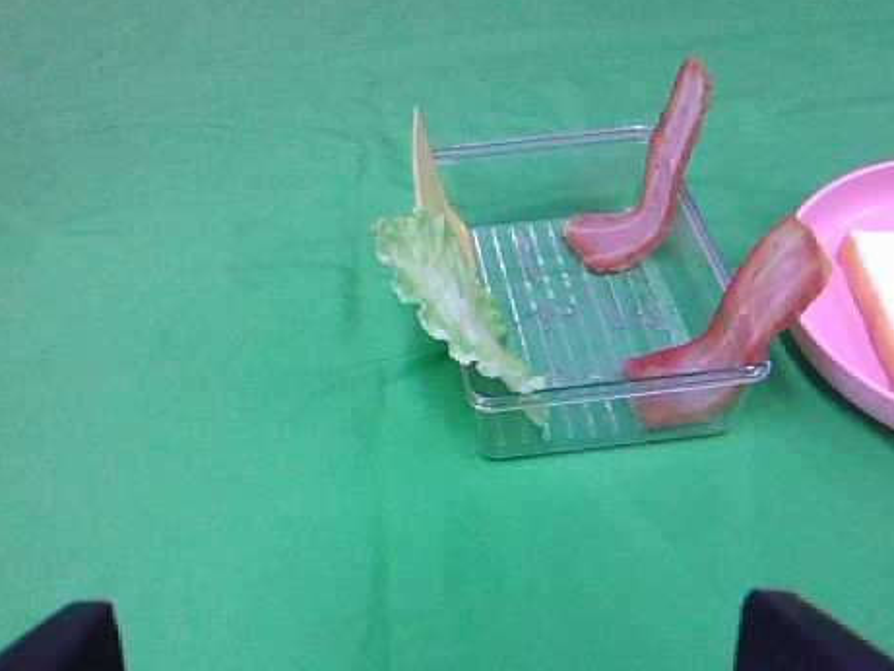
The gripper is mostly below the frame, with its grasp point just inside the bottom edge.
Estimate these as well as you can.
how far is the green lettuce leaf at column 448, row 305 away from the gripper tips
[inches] 12in
